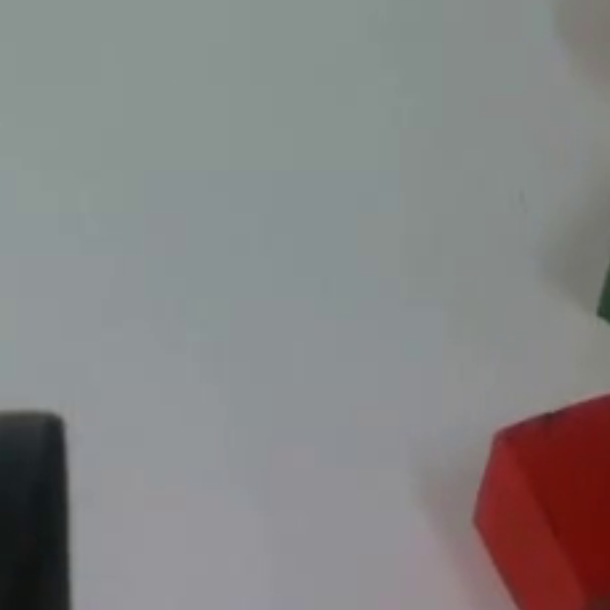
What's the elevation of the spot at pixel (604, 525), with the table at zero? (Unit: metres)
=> Its height is 0.049 m.
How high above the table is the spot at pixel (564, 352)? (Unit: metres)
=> It's 0.000 m up.
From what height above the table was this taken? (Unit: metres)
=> The camera is at 0.415 m.
